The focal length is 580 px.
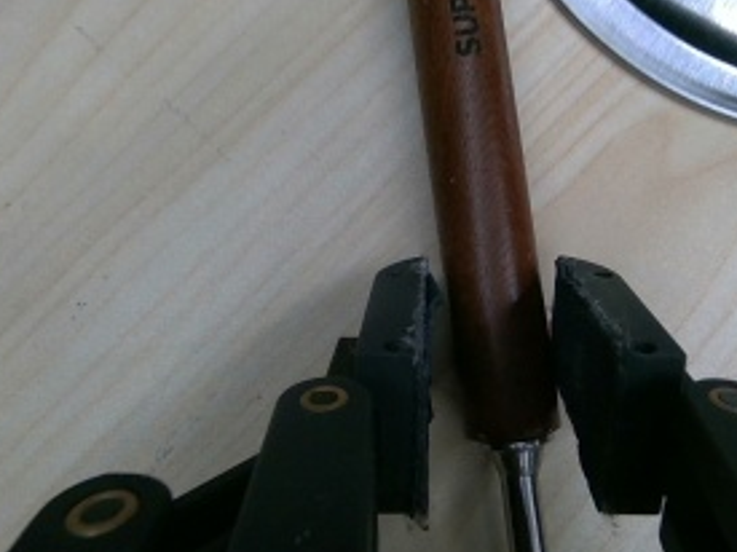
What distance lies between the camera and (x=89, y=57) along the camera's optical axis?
130 millimetres

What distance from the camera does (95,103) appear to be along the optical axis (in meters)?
0.13

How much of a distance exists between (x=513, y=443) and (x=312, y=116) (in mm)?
76

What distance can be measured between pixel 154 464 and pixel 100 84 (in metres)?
0.08

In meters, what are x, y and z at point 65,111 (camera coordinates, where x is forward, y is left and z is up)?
(0.130, 0.063, 0.035)

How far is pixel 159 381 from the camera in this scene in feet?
0.40

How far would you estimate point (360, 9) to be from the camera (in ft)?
0.41

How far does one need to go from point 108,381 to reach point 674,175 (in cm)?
12.2

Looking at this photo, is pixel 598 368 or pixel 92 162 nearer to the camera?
pixel 598 368

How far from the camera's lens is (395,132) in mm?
120

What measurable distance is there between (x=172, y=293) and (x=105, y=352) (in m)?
0.02

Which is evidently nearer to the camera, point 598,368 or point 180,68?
point 598,368

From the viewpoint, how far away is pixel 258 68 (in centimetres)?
12.5

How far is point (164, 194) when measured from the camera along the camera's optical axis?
0.12 metres

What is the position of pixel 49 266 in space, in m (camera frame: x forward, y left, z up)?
(0.127, 0.064, 0.002)

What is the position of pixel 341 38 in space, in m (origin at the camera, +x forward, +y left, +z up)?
(0.124, 0.005, 0.050)

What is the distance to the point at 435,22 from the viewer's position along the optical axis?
0.363 feet

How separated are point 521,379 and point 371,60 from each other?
0.242ft

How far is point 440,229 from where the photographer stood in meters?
0.11
